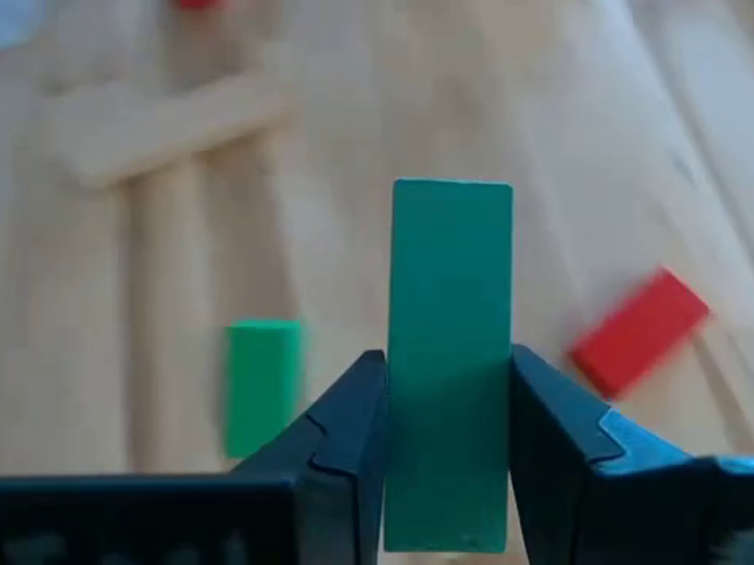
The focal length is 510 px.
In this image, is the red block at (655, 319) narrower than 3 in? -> yep
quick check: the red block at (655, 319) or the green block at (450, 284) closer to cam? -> the green block
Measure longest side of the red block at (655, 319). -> ~6.4 cm
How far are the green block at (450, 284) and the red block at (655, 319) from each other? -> ~17.2 cm
